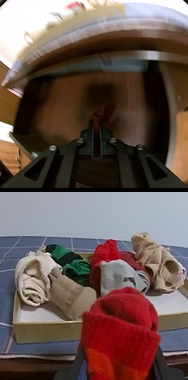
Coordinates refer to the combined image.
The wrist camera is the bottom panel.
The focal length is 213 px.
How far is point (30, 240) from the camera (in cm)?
62.9
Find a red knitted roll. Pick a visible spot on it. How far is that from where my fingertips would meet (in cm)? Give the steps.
Where the fingertips would meet: at (120, 352), depth ≈ 13.1 cm
Red knitted roll: at (122, 335), depth ≈ 10.2 cm
Ahead = object depth − fingertip depth = 10.2 − 13.1 = -2.9 cm
Right of the fingertips ≈ 0.1 cm
Down from the fingertips ≈ -1.6 cm
Distance = √(ahead² + right² + down²) = √((-2.9)² + 0.1² + (-1.6)²) = 3.3 cm
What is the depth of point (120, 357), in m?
0.101
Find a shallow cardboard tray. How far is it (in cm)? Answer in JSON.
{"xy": [46, 332], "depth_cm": 23.2}
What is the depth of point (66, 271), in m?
0.346
